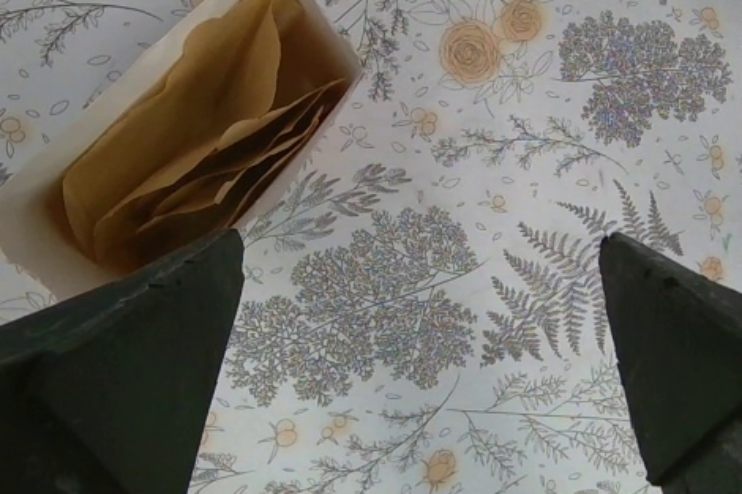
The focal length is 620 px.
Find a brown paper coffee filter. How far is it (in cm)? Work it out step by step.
Pixel: (221, 82)
Edge pixels: (64, 207), (302, 11)
Apparent size = √((302 − 64)² + (207 − 11)²) = 308 px
True size ≈ 12.5 cm
Distance from the camera = focal length × true size / apparent size = 620 × 12.5 / 308 = 25.2 cm
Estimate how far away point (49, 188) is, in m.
0.237
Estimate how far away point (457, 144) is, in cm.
37.4
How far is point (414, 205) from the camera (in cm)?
36.6
